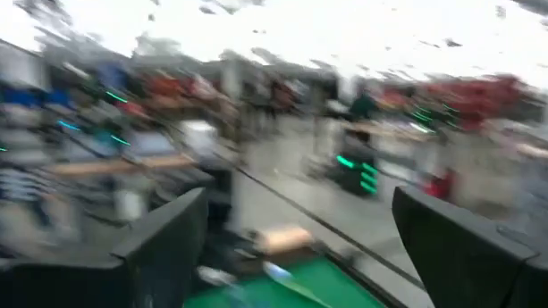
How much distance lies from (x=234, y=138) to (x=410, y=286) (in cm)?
311.1

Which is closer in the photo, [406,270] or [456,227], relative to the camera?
[456,227]

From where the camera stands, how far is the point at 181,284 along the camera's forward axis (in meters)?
0.084

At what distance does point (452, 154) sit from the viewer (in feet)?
10.585

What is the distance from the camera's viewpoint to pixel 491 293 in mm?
66

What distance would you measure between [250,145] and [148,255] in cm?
446.1

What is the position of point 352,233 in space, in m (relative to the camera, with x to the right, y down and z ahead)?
(0.655, 0.664, 2.449)

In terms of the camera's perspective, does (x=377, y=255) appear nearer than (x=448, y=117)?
Yes

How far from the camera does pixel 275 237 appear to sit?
0.835 m

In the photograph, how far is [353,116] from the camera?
3.652 m

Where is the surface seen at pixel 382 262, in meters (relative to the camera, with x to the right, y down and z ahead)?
(0.764, 0.765, 2.073)

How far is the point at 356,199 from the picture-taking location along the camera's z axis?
3174 millimetres

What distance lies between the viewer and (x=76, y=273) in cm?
4.6

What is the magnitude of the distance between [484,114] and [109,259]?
3.652 metres

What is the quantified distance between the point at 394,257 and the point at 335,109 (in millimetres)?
2162

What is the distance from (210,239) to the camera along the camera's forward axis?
46.4 cm

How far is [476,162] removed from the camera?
3.267 metres

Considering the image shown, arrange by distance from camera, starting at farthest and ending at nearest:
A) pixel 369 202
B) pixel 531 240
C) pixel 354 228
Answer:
pixel 369 202, pixel 354 228, pixel 531 240

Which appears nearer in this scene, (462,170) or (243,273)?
(243,273)

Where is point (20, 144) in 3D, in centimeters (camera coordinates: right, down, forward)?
(-153.2, -5.9, 171.5)

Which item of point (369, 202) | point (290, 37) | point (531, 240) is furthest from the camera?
point (290, 37)

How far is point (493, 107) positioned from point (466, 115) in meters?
0.235

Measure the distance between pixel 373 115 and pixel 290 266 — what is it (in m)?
3.113
